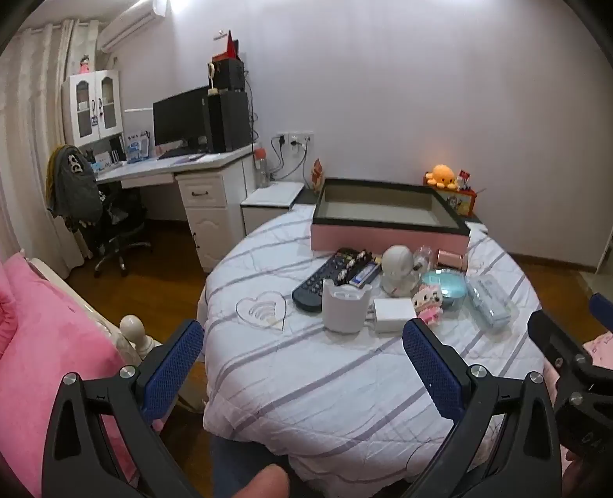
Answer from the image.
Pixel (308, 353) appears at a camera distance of 23.5 cm.
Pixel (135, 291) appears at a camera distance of 130.5 cm.
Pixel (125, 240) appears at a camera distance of 156.7 cm.
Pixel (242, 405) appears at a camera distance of 19.7 cm.
